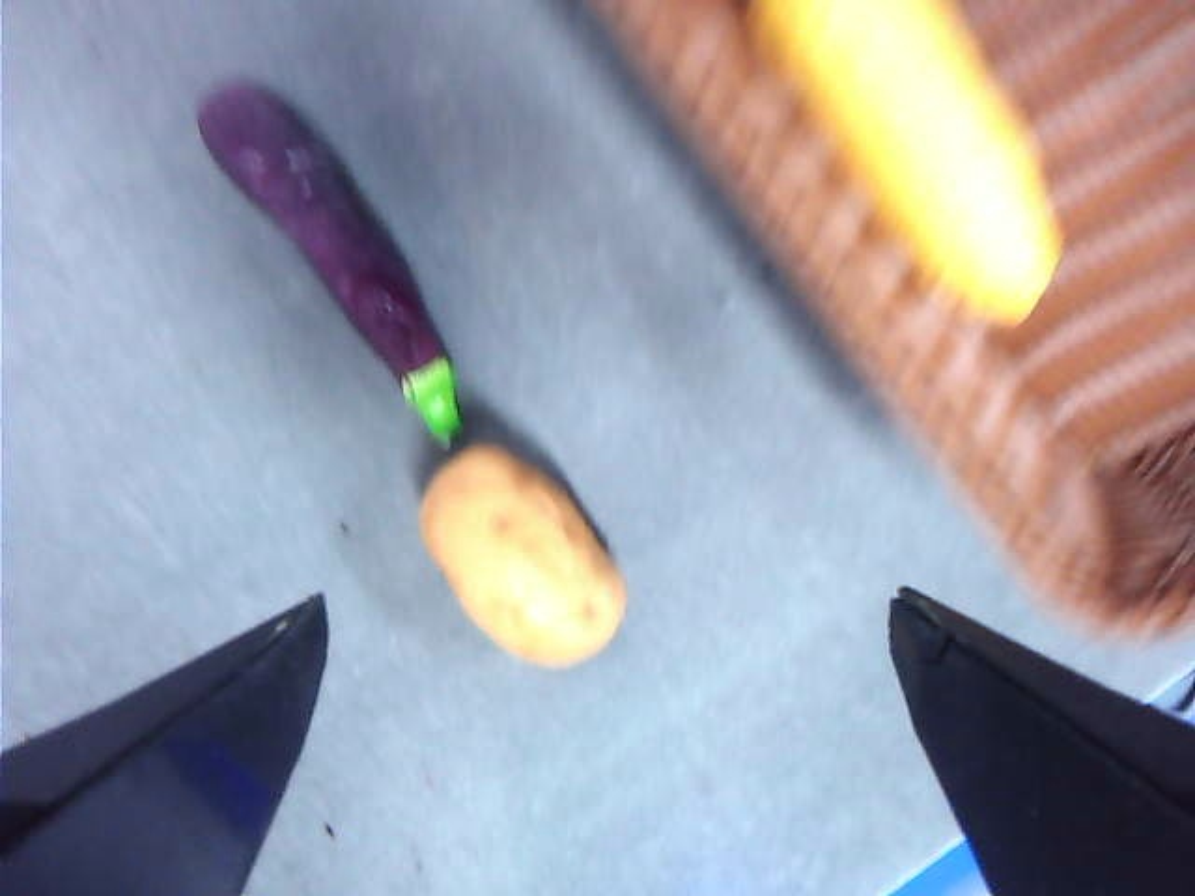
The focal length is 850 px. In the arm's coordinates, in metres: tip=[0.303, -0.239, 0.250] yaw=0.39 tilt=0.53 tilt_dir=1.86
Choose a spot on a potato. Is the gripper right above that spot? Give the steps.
Potato: at (533, 577)
Spot straight below the gripper: (583, 606)
Gap right in the picture ≈ -0.018 m
Gap up in the picture ≈ 0.011 m
Picture right, in the arm's axes = (cos(yaw), sin(yaw)) = (cos(0.39), sin(0.39)) = (0.925, 0.380)
Picture up, in the arm's axes = (-sin(yaw), cos(yaw)) = (-0.380, 0.925)
Move = gap right × picture right + gap up × picture up = -0.018 × (0.925, 0.380) + 0.011 × (-0.380, 0.925) = (-0.021, 0.003) m
New position = tip + move = (0.303, -0.239) + (-0.021, 0.003) = (0.282, -0.236) m
Distance to move = √((-0.021)² + 0.003²) = 0.021 m
Lined up (within 0.02 m)? 0.021 ≥ 0.02, so no
